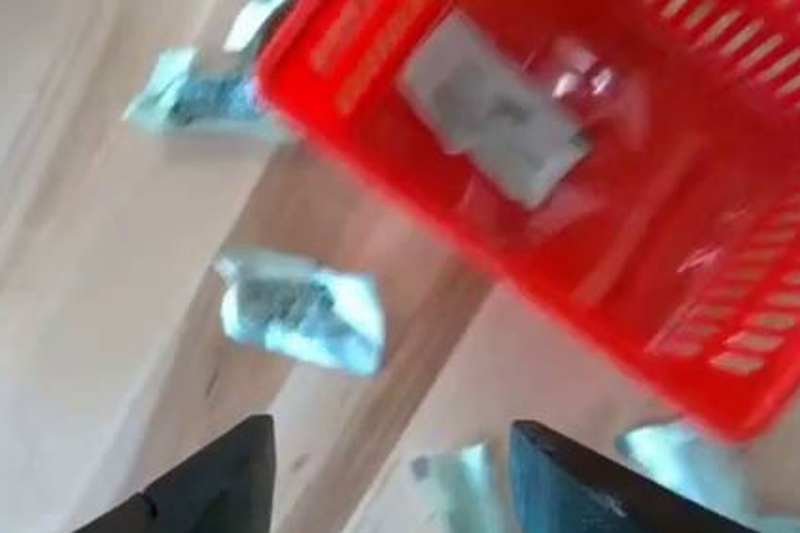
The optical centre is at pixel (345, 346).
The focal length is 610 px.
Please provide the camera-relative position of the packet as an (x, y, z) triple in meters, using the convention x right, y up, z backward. (0.050, 0.073, -0.202)
